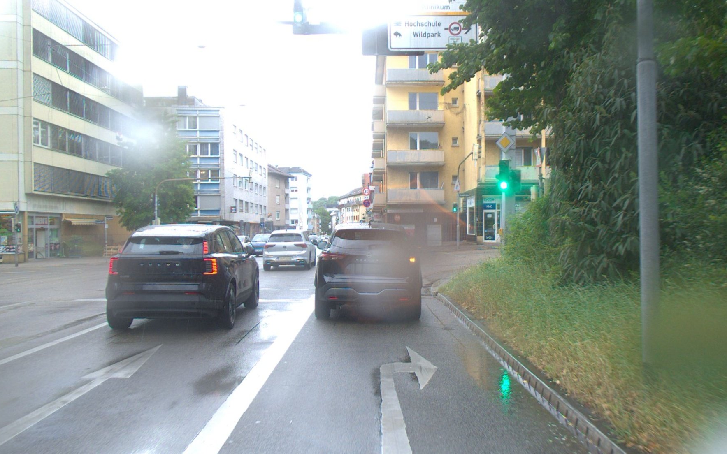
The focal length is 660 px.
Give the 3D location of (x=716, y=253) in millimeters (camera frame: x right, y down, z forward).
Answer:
(3702, 267, 6888)

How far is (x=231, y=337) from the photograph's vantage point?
9.39m

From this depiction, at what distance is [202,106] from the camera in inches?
2927

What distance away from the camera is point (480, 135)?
4477cm

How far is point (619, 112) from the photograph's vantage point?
850 cm

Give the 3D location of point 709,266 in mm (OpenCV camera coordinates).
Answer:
(3491, 383, 6614)

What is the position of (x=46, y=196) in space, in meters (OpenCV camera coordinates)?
(-23.12, -2.14, 49.01)

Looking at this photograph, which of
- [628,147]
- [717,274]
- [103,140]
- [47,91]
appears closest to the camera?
[717,274]

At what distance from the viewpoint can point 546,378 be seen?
677 centimetres

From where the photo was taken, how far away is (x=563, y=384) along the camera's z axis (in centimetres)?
627

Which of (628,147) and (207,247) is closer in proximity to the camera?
(628,147)

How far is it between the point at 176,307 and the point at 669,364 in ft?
21.8

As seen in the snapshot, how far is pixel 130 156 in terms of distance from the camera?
6032 cm

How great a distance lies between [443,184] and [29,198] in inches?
1181

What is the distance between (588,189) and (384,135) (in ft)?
160

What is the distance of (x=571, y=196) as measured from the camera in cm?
973

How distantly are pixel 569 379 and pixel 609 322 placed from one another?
2.30ft

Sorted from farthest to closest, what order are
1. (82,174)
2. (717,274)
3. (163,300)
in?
1. (82,174)
2. (163,300)
3. (717,274)

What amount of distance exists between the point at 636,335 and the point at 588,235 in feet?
12.2

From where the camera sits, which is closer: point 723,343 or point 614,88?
point 723,343

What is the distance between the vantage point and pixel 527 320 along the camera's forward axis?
878cm

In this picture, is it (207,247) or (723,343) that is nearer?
(723,343)

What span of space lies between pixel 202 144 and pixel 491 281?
6664 centimetres
